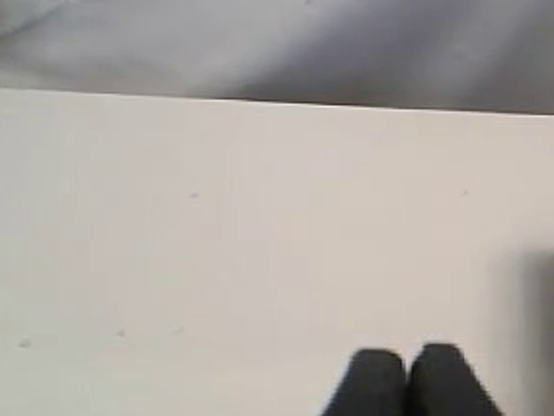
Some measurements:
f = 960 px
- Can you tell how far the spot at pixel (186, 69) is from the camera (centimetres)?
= 81
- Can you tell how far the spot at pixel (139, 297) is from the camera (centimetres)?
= 49
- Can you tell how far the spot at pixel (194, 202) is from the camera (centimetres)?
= 57
